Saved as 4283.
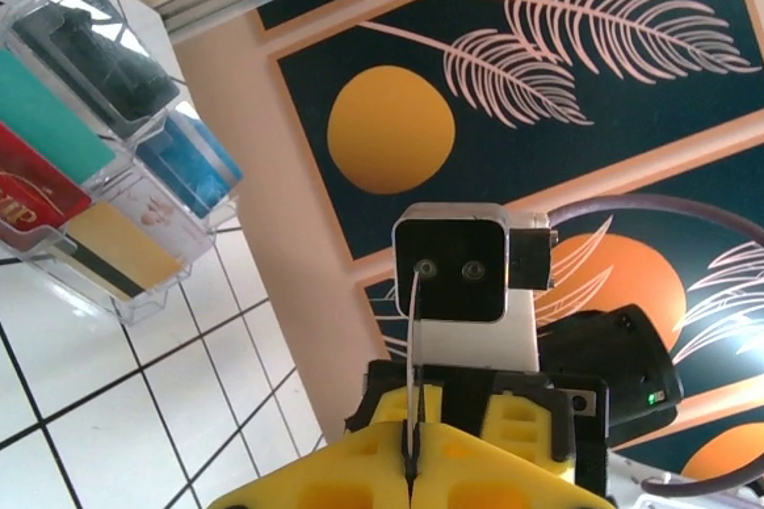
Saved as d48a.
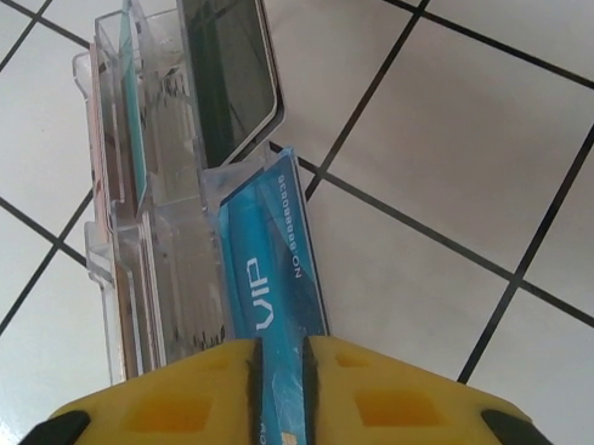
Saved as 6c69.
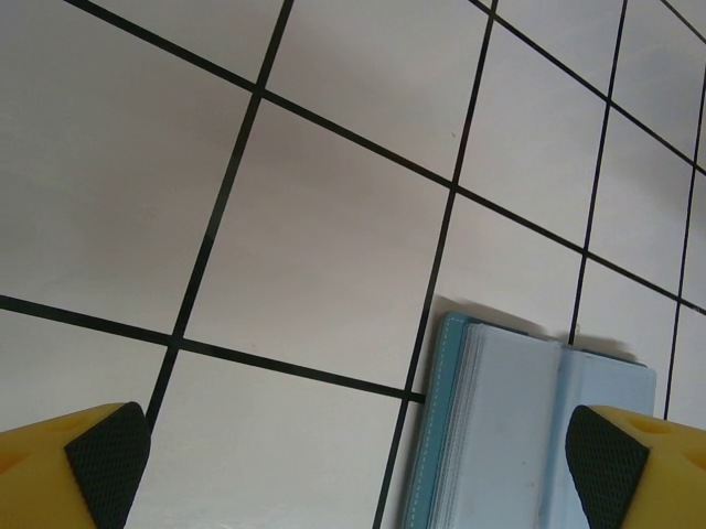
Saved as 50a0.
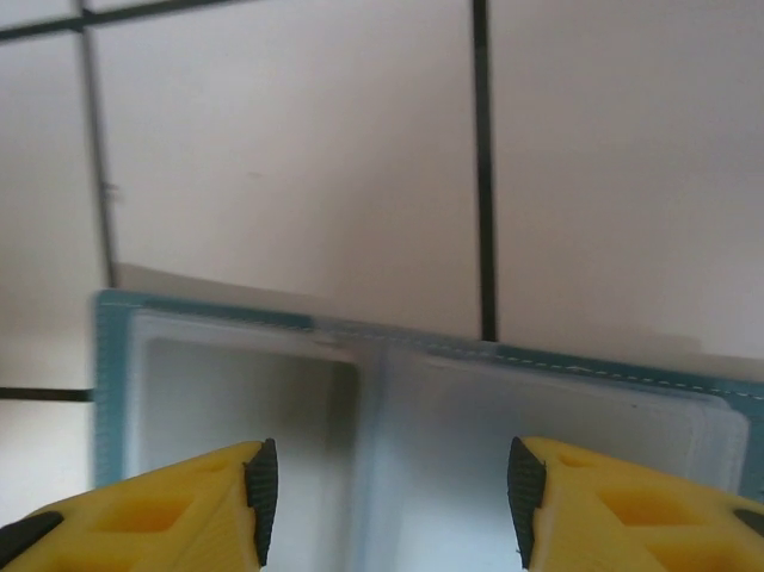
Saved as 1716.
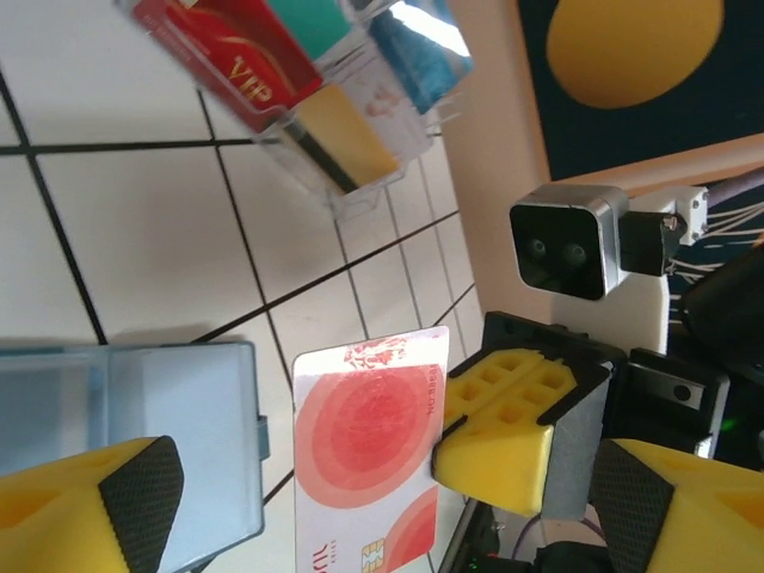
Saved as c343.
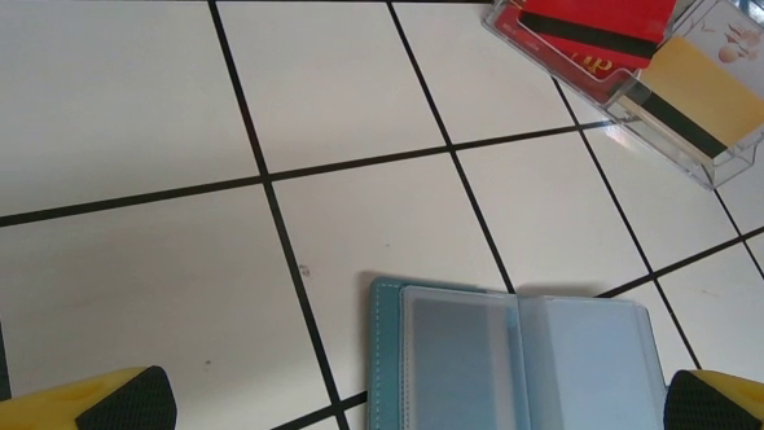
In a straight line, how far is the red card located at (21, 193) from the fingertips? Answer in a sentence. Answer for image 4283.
The Euclidean distance from the gripper fingertips to the red card located at (21, 193) is 32.6 centimeters.
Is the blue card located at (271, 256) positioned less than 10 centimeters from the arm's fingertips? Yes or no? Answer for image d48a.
yes
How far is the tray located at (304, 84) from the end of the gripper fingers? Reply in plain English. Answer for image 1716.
Distance from the fingertips to the tray located at (304, 84): 24.7 centimeters.
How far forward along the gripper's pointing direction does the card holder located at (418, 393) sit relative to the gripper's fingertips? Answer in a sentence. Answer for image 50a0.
The approach depth from the fingertips to the card holder located at (418, 393) is about 1.6 centimeters.
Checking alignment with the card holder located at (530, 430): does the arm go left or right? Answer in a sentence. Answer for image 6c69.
In the photo, the card holder located at (530, 430) is found to the right of the gripper.
